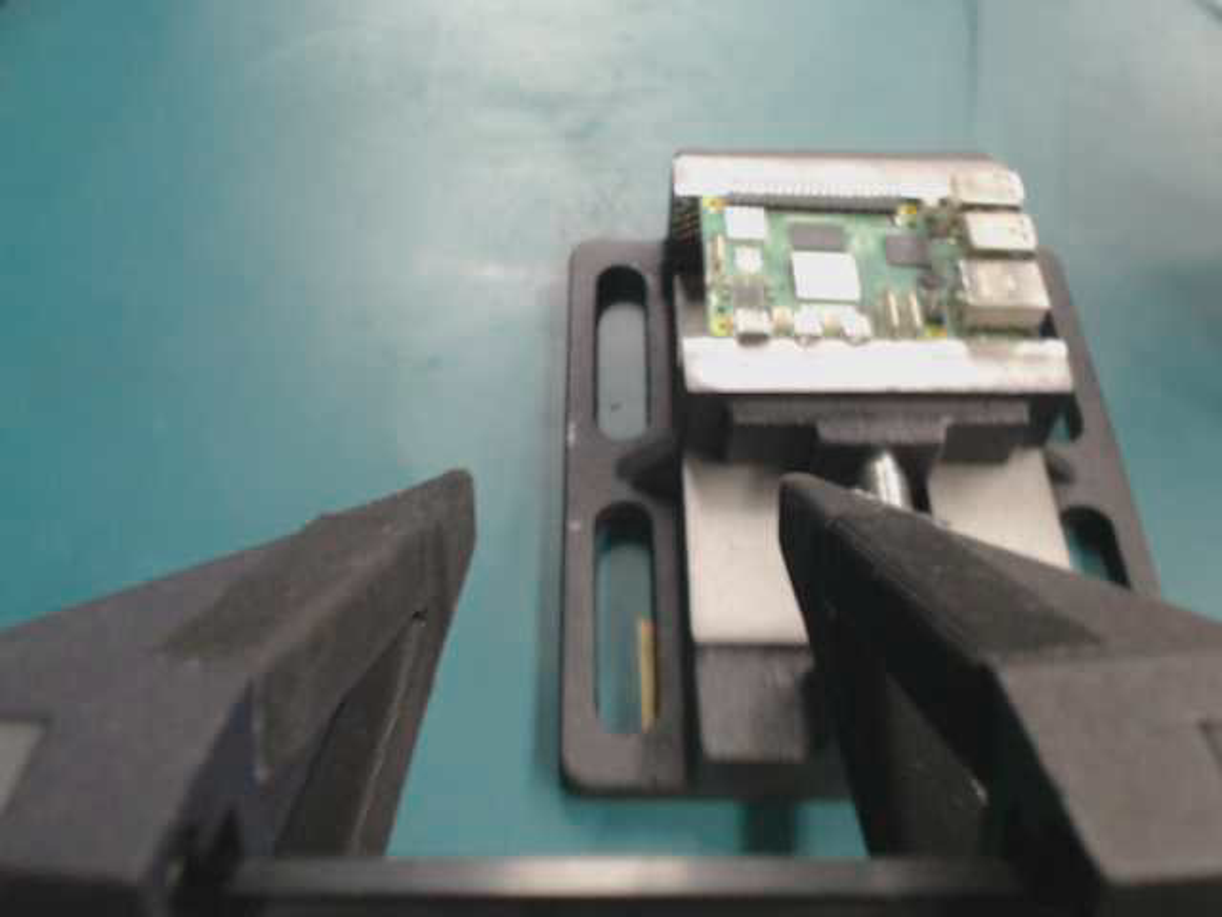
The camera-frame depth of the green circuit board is 0.343 metres.
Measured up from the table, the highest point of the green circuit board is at 0.060 metres.
